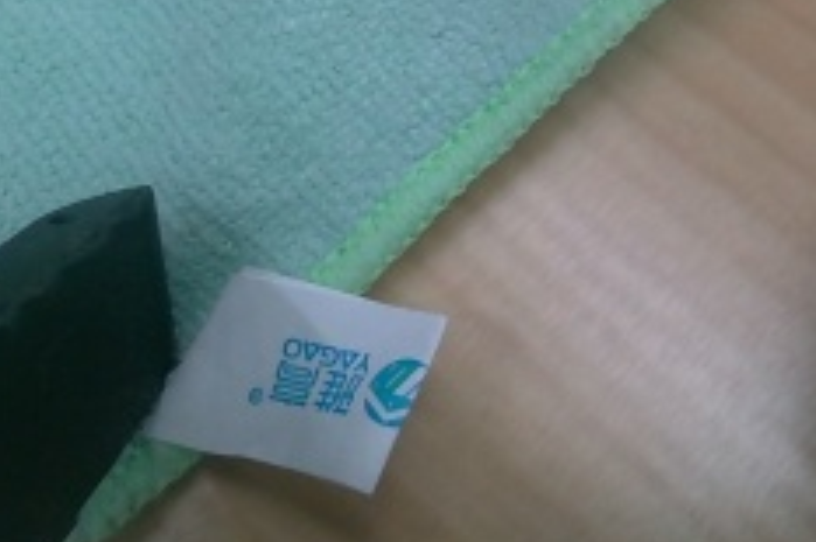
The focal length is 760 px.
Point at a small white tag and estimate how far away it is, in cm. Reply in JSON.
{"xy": [295, 382], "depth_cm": 9.5}
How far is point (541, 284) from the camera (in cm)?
10.0
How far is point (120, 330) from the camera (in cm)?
7.4
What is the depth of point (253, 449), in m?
0.092
